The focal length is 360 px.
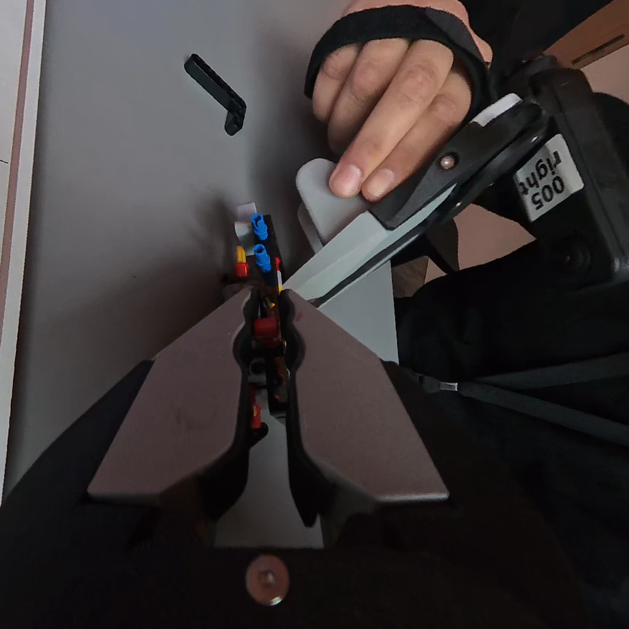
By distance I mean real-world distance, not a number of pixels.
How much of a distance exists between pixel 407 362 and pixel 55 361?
0.357 metres

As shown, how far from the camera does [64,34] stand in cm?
14.5

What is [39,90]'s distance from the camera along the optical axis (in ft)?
0.434

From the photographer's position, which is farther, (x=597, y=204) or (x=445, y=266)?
(x=445, y=266)

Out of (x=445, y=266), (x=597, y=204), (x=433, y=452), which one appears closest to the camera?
(x=433, y=452)

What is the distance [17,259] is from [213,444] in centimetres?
9.9

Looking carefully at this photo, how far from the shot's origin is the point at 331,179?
181 millimetres

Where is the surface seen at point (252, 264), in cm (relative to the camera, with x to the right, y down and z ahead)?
(-3.0, -2.3, 16.9)

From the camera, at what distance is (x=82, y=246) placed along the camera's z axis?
133 mm

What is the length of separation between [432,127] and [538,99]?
5.9 centimetres

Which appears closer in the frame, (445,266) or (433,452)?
(433,452)

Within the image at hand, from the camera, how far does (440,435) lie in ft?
0.256

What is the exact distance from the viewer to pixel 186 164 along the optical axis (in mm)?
184

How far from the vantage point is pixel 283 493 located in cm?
18.9

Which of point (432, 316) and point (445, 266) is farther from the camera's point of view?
point (445, 266)

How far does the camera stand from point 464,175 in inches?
6.69

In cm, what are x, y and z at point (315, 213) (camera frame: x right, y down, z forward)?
(-0.1, -5.0, 18.5)

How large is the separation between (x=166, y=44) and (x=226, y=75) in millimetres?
42

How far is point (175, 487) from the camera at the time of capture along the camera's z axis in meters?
0.061

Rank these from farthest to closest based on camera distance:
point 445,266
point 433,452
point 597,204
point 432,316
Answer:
1. point 445,266
2. point 432,316
3. point 597,204
4. point 433,452

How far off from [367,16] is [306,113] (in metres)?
0.120

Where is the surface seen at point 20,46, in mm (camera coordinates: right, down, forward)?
(-109, -99, 126)
